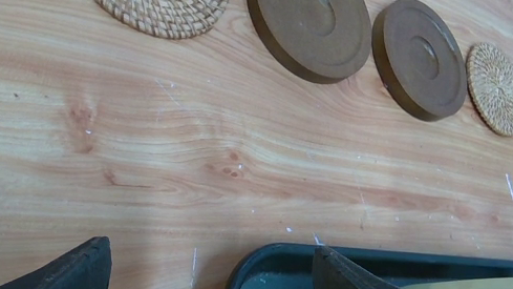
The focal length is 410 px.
(1) If the image centre were the origin and the x-axis pointed left, would the dark wood coaster at (417,50)'s x value be negative or positive? Format: JSON
Solution: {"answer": "negative"}
(2) Moving the dark wood coaster at (417,50) away from the photo's centre by pulling: which side is the puller on, left or right? Format: JSON
Solution: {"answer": "right"}
